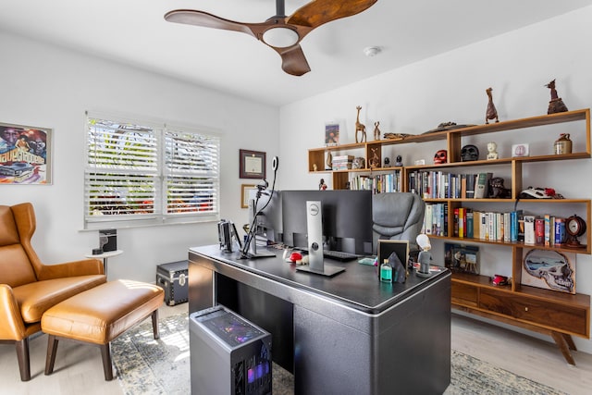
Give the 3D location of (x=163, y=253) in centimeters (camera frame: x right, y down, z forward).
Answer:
(-159, 68, 353)

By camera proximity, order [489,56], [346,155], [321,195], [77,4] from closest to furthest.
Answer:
[321,195], [77,4], [489,56], [346,155]

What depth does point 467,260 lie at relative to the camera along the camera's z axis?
2785 mm

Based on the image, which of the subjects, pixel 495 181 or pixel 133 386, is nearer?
pixel 133 386

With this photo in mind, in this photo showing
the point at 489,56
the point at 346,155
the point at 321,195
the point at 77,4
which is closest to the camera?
the point at 321,195

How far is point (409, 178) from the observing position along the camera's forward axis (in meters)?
3.09

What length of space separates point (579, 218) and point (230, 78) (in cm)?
359

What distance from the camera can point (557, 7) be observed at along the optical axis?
224 cm

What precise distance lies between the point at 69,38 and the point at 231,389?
321cm

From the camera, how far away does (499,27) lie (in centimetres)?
251

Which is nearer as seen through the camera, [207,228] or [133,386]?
[133,386]

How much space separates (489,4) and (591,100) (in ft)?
3.43

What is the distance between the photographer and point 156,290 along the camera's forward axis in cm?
237

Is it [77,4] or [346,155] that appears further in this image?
[346,155]

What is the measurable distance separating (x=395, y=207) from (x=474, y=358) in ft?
4.09

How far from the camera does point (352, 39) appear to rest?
269 cm

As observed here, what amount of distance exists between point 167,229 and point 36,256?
49.4 inches

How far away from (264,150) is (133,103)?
1.89 metres

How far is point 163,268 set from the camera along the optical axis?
127 inches

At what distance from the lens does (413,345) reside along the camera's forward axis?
4.44ft

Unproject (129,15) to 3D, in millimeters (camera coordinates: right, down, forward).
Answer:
(-1313, -1433, 2311)

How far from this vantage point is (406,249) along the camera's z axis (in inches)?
58.1

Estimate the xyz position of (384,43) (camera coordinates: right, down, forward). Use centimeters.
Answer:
(84, -146, 279)
